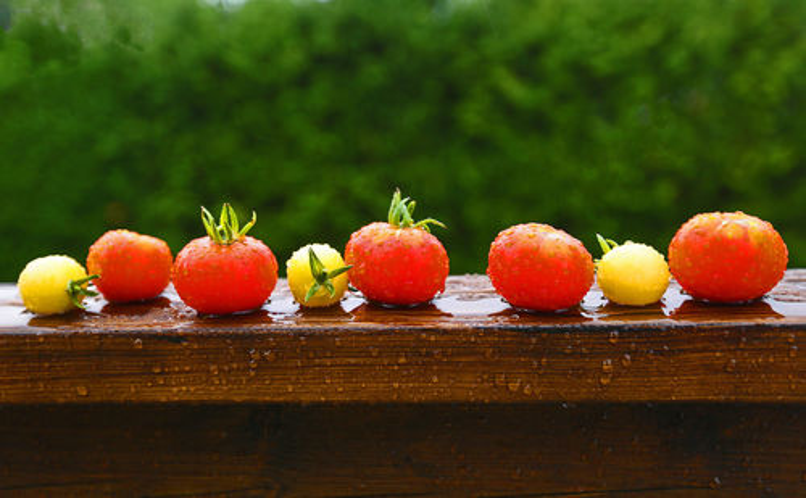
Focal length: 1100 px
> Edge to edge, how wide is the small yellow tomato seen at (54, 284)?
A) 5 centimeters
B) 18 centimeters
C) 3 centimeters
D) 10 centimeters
C
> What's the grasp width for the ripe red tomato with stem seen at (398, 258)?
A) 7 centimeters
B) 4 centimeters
B
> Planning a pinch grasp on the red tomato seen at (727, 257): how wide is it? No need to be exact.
4 centimeters
